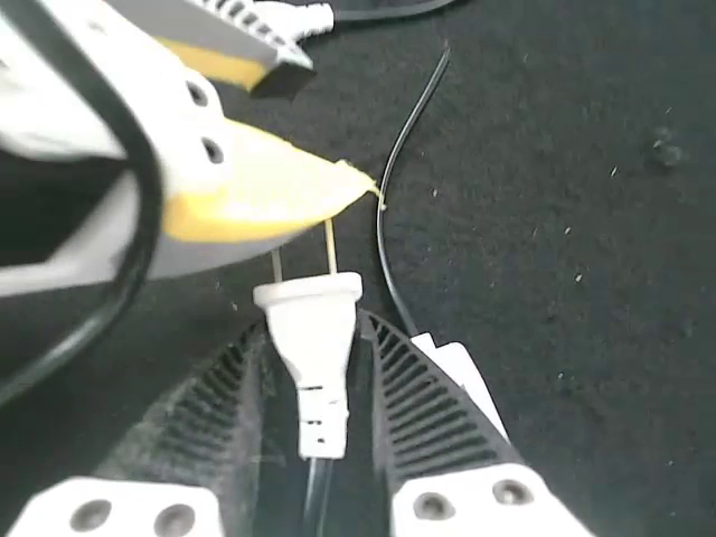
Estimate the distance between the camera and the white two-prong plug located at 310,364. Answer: 0.117 metres
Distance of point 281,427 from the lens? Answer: 0.177 metres
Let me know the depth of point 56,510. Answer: 0.070 metres
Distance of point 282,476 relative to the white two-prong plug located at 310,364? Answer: 0.079 metres
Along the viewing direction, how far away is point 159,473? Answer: 0.079 metres
